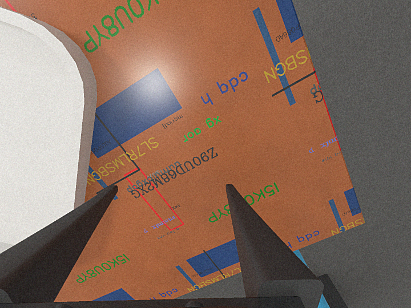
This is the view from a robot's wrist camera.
- Camera distance of the spot at pixel <27, 135> in meters? Round it. Leave out the unit.
= 0.18
- Which of these is closer to the viewer: the spot at pixel <180, 155> or the spot at pixel <396, 269>?
= spot at pixel <180, 155>
- Which one is less deep in the scene, the spot at pixel <121, 219> or the spot at pixel <68, 183>?
= spot at pixel <68, 183>
- Answer this for the image: the spot at pixel <342, 127> closer to the camera than the spot at pixel <404, 250>?
= yep
- Kindly provide the distance between the spot at pixel <180, 155> and the spot at pixel <342, 127>. Report lengths in meters. Round it. Leave out the unit.
= 1.12
